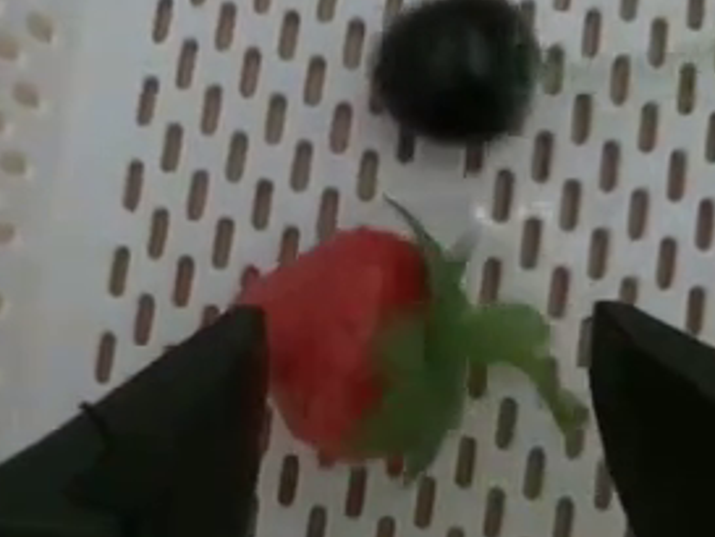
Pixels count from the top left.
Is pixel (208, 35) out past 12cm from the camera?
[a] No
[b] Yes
[b]
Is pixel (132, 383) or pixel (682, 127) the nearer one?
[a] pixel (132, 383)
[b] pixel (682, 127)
[a]
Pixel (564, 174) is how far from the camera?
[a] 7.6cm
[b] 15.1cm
[b]
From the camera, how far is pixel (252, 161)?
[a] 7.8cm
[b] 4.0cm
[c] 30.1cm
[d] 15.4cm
[d]
